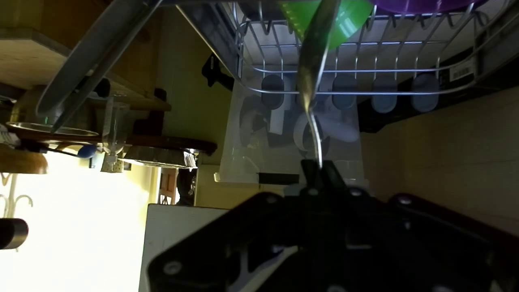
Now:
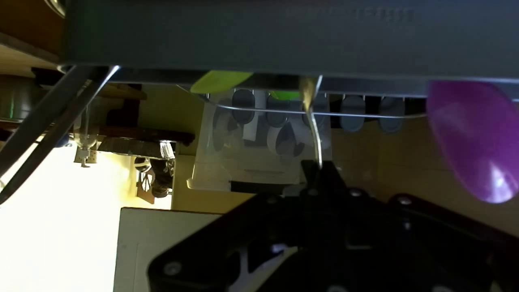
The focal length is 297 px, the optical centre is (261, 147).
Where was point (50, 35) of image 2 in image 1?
hidden
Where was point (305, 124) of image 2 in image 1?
[332, 118]
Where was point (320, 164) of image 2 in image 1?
on the gripper
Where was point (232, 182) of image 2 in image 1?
[260, 174]
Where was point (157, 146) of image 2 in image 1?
[180, 154]
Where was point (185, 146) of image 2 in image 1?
[208, 155]
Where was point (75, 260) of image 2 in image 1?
[94, 280]
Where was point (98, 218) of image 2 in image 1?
[118, 239]
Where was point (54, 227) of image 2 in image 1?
[76, 246]
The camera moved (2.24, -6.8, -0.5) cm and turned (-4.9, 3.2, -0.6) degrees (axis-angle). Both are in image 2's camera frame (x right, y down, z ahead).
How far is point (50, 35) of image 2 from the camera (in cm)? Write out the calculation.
In image 1: hidden, so can't triangulate
Depth by eye: about 77.3 cm
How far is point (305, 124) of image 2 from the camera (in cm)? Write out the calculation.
In image 1: (332, 118)
Lens distortion: small
Corrected for the turn = (332, 118) rotated by (4.9, -3.2, 0.6) degrees = (316, 93)
Parallax in y = 93 - 124 = -31 px
Pixels from centre = 93 - 147 = -54 px
Depth = (focal length * move down - pixels from centre * move ahead) / parallax = (297 * (-6.8) - (-54) * (-0.5)) / (-31) = (-2019.6 - 27) / (-31) = -2046.6 / (-31) = 66.0 cm
